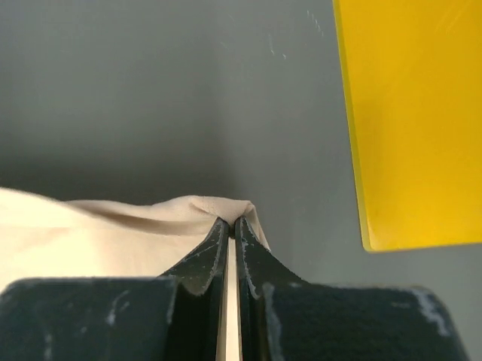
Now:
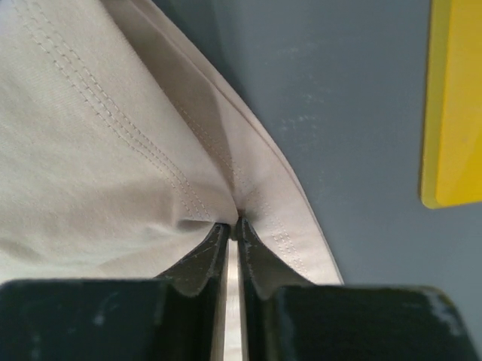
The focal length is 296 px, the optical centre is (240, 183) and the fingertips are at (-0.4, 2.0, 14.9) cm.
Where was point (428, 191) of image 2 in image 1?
[365, 239]
